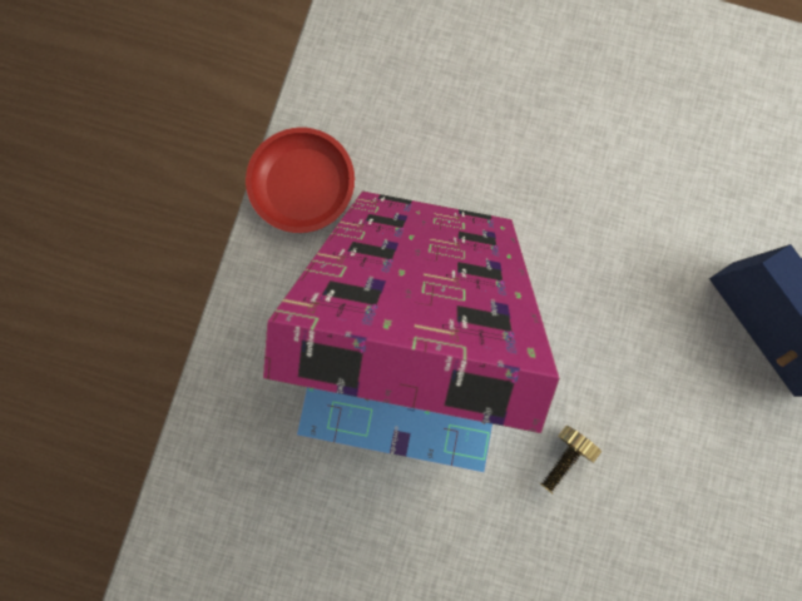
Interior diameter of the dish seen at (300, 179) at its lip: 72 millimeters
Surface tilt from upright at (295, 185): 90°
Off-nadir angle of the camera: 7°
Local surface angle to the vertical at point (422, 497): 90°
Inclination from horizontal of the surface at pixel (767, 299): 90°
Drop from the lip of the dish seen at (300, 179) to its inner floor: 11 millimeters
